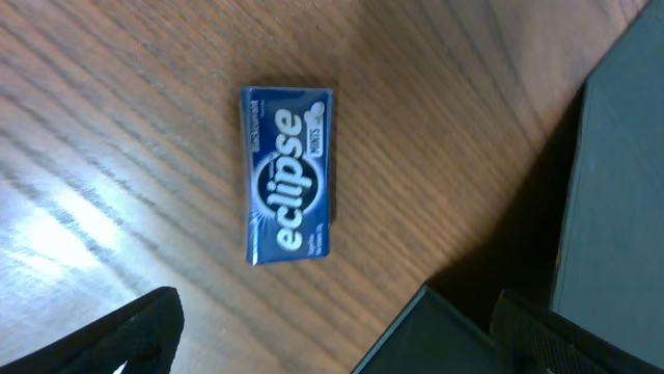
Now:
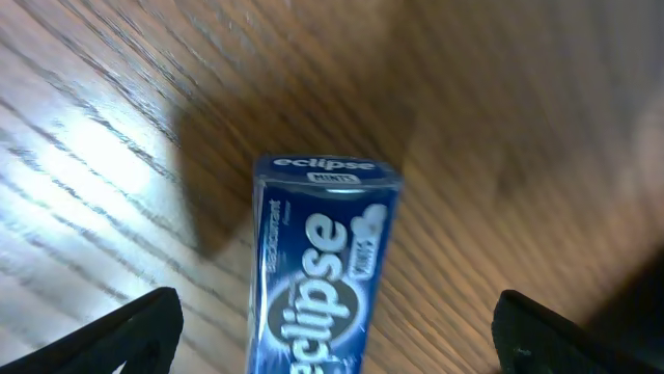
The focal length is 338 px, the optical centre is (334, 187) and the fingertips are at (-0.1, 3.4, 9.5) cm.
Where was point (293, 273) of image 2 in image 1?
[271, 153]
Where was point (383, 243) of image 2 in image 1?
[325, 129]
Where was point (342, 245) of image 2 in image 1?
[300, 131]
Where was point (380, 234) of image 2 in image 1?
[322, 123]
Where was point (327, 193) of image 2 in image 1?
[286, 95]
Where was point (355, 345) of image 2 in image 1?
[321, 214]
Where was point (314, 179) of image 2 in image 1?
[278, 89]
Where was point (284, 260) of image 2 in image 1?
[264, 143]
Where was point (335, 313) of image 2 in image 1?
[302, 184]
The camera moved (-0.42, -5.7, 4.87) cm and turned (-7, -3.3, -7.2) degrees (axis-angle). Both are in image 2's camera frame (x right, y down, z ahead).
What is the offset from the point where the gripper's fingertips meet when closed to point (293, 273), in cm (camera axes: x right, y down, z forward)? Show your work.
Match in image 1: (271, 153)
Lens distortion: small
With the camera's turn undone = (271, 153) rotated by (7, 3.3, 7.2) degrees = (297, 105)
Shift in y = 105 − 273 = -168 px
Pixels from centre = 105 − 187 = -82 px
Depth = (focal length × move down − pixels from centre × move ahead) / shift = (338 × (-5.7) − (-82) × 4.87) / (-168) = (-1926.6 − (-399.34)) / (-168) = -1527.26 / (-168) = 9.1 cm
Right of the camera = (x − centre x) × depth / focal length = (293 − 334) × 9.1 / 338 = -1.1 cm
Down from the camera = (y − centre y) × depth / focal length = (273 − 187) × 9.1 / 338 = 2.3 cm
From the fingertips = (right, down, depth) − fingertips = (-1.1, 2.3, 9.1) − (-0.1, 3.4, 9.5) = (-1.0, -1.1, -0.4) cm
Would closing now pinch that exact spot? maybe
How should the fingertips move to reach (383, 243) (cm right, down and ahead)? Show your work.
Match in image 1: (325, 129)
Lens distortion: small
With the camera's turn undone = (325, 129) rotated by (7, 3.3, 7.2) degrees = (355, 86)
Shift in y = 86 − 243 = -157 px
Pixels from centre = 86 − 187 = -101 px
Depth = (focal length × move down − pixels from centre × move ahead) / shift = (338 × (-5.7) − (-101) × 4.87) / (-157) = (-1926.6 − (-491.87)) / (-157) = -1434.73 / (-157) = 9.1 cm
Right of the camera = (x − centre x) × depth / focal length = (383 − 334) × 9.1 / 338 = 1.3 cm
Down from the camera = (y − centre y) × depth / focal length = (243 − 187) × 9.1 / 338 = 1.5 cm
From the fingertips = (right, down, depth) − fingertips = (1.3, 1.5, 9.1) − (-0.1, 3.4, 9.5) = (1.4, -1.9, -0.4) cm
Would closing now pinch that exact spot? no
